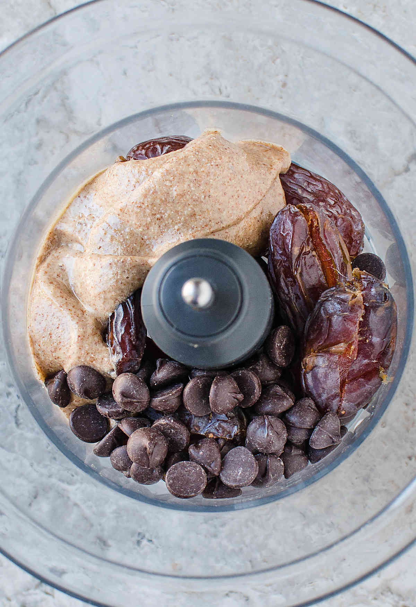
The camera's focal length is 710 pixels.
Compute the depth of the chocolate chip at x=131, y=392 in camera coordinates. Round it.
about 22 cm
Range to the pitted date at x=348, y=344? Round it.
about 22 cm
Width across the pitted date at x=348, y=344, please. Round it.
about 3 cm
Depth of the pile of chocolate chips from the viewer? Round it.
about 22 cm
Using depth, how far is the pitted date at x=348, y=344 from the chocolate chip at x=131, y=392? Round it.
about 7 cm
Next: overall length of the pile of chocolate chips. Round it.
about 9 cm
